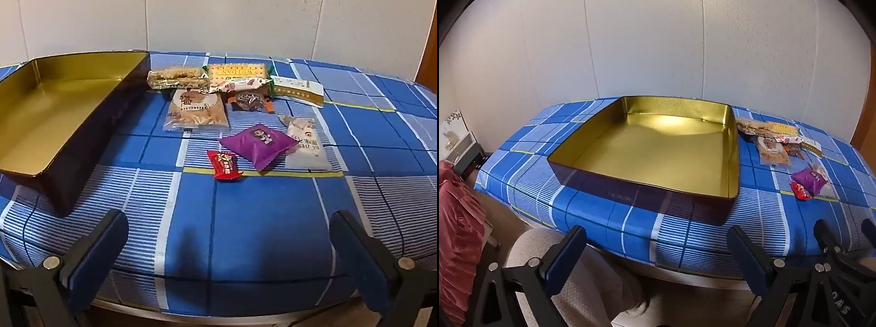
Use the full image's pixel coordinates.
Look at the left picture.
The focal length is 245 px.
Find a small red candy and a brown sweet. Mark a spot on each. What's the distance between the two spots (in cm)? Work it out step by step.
Small red candy: at (226, 164), depth: about 22.0 cm
Brown sweet: at (249, 100), depth: about 30.9 cm
Offset in the image plane: about 7.8 cm
Depth offset = 30.9 - 22.0 = 8.9 cm
Straight-line distance = sqrt(offset in the image plane^2 + depth offset^2) = sqrt(7.8^2 + 8.9^2) = 11.8 cm
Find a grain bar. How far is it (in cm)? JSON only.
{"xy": [176, 78], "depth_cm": 30.8}
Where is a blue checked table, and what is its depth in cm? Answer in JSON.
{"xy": [273, 218], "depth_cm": 19.2}
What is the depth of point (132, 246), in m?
0.162
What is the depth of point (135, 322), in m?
0.407
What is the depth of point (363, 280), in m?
0.068
